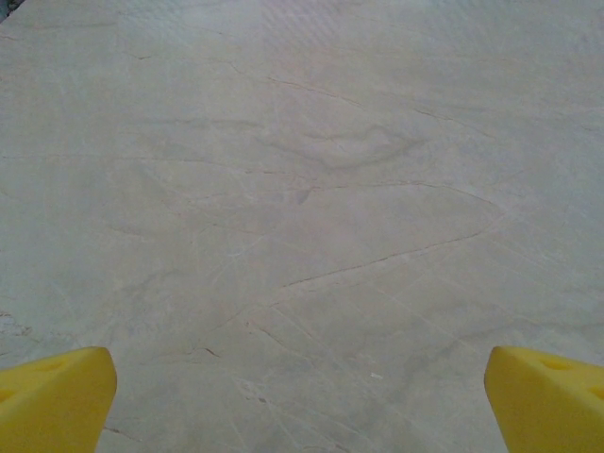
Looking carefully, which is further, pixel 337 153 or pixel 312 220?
pixel 337 153

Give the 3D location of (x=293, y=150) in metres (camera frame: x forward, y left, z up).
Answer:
(0.213, 0.002, 0.044)

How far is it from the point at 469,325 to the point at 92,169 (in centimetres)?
20.5

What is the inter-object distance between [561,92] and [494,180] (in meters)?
0.108

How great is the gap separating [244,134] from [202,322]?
0.117 metres

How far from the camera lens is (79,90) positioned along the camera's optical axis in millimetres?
247

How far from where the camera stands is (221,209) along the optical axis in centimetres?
18.7

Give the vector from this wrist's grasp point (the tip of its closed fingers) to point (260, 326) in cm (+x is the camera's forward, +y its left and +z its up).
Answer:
(5.9, 1.5, -0.5)

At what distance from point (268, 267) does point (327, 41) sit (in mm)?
205

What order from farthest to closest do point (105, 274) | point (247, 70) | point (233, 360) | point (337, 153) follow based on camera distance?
point (247, 70) → point (337, 153) → point (105, 274) → point (233, 360)

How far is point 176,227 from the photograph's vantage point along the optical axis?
18.0 cm

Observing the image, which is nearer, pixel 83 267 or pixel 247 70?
pixel 83 267

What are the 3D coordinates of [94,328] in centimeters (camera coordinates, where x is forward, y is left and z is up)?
(15.0, 8.3, -4.1)

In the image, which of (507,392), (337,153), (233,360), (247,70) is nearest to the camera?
(507,392)

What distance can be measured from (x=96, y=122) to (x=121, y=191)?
0.064 metres

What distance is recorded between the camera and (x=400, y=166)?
20.6cm

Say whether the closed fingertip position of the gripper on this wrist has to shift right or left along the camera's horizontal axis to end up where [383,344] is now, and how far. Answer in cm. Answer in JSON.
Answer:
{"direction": "right", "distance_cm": 3.4}

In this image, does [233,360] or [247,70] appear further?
[247,70]

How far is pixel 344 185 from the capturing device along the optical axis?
0.198m

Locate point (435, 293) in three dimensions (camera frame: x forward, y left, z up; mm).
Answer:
(161, -60, -28)

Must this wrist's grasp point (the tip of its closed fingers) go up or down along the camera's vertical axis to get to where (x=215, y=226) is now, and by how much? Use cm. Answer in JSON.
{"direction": "up", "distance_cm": 3.6}

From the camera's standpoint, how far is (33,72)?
25.9cm

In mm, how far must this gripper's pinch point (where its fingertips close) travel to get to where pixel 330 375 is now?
53

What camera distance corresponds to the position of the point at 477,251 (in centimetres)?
17.3

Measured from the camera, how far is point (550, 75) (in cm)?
26.1

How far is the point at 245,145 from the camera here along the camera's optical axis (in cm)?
21.5

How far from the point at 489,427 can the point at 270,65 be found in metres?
0.247
